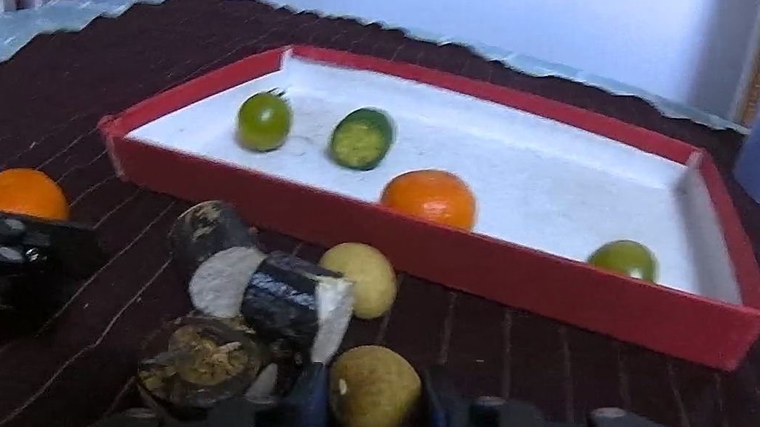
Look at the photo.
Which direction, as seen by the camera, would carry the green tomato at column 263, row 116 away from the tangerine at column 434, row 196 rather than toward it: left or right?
left

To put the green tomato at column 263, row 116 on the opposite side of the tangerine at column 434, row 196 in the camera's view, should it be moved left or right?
right

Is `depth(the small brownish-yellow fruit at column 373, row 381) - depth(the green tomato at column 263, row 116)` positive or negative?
negative

